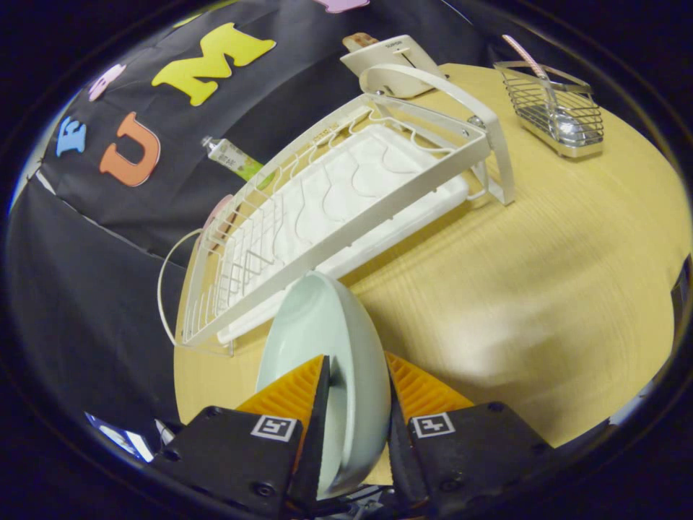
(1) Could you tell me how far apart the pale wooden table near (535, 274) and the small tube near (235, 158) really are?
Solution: 537 mm
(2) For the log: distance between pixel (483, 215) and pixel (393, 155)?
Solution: 153 mm
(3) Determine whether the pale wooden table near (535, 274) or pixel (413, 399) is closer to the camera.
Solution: Pixel (413, 399)
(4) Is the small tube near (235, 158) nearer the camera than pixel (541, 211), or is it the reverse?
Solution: Pixel (541, 211)
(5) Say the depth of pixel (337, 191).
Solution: 289 mm
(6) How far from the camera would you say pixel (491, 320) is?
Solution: 120 mm
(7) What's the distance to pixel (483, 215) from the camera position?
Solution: 157 mm
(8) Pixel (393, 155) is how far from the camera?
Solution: 255 mm
